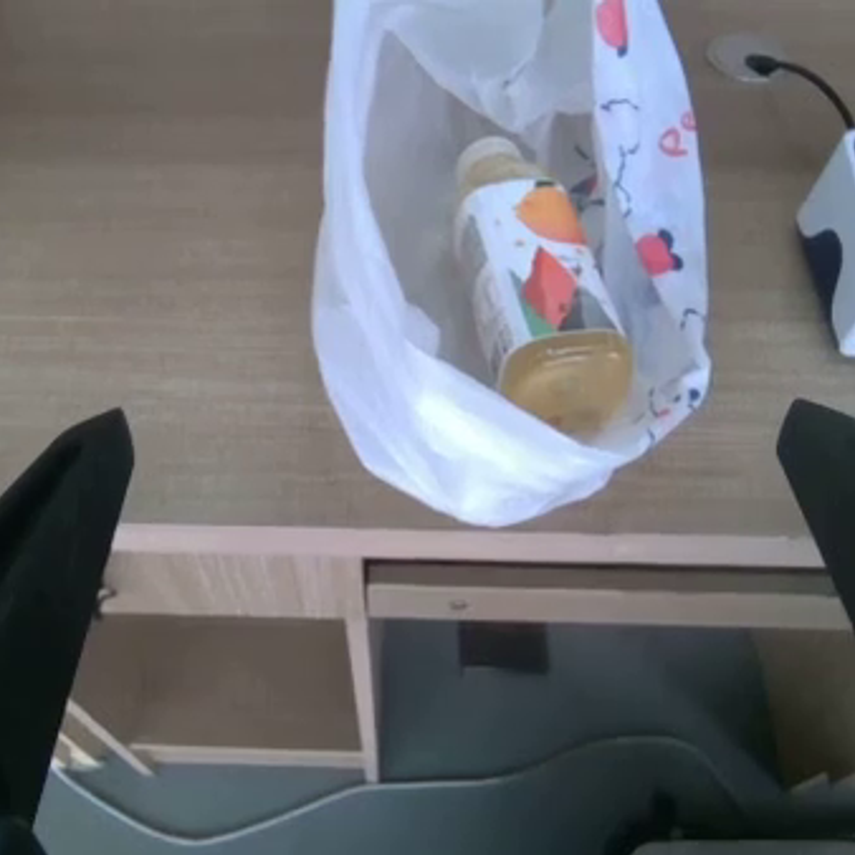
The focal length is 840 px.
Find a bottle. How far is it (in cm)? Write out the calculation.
Pixel: (557, 345)
Opposite edges: (475, 313), (595, 265)
Size in the image = √((595 - 475)² + (313 - 265)²) = 129 px
True size ≈ 6.2 cm
Distance = focal length × true size / size in the image = 840 × 6.2 / 129 = 40.4 cm
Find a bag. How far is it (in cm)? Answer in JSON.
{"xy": [456, 72], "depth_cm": 54.2}
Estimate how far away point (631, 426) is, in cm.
37.7
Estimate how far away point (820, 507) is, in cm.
11.9
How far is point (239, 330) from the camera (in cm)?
46.9
